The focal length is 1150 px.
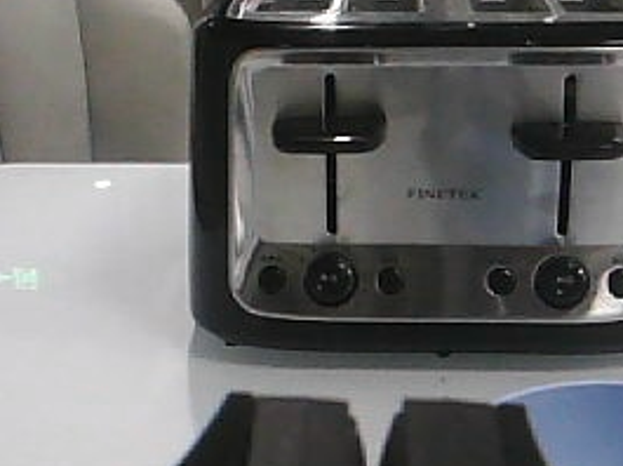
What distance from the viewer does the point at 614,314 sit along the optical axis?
56.8 centimetres

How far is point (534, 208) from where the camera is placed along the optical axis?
56.5 cm

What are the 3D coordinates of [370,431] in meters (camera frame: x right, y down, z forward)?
(0.027, 0.091, 0.529)

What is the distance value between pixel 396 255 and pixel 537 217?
7.3cm

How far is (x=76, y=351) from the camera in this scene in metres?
0.624

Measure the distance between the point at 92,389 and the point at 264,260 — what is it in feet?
0.346

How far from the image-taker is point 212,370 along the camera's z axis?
0.595 meters

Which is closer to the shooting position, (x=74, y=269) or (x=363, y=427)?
(x=363, y=427)

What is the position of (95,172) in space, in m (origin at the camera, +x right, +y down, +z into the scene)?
(-0.172, -0.048, 0.934)

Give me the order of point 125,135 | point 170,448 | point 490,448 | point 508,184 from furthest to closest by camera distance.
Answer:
1. point 125,135
2. point 508,184
3. point 170,448
4. point 490,448

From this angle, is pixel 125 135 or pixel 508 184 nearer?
pixel 508 184

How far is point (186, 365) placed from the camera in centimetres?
60.2

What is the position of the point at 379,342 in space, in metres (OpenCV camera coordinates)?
(0.035, 0.056, 0.587)

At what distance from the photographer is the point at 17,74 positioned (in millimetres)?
1600

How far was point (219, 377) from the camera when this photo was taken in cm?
58.9

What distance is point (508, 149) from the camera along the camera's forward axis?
21.88 inches

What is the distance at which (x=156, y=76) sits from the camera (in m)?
1.655

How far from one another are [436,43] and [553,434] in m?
0.196

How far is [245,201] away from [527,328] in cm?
15.5

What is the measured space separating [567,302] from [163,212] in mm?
361

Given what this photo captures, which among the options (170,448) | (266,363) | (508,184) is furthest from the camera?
(266,363)

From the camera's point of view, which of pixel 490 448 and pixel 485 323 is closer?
pixel 490 448

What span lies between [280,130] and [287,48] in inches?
1.55
